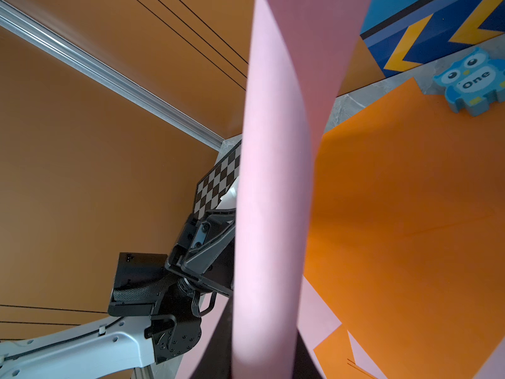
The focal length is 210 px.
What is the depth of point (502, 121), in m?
0.22
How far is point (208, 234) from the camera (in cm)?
22.6
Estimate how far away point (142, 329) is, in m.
0.27
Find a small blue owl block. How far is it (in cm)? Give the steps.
Location: (478, 81)
Endpoints: (464, 58), (491, 102)
Size in the image = √((491 − 464)² + (102 − 58)²) = 52 px
Actual size ≈ 6.2 cm
Distance = focal length × actual size / size in the image = 210 × 6.2 / 52 = 25.0 cm
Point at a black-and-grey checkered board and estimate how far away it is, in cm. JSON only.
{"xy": [215, 184], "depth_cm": 63.9}
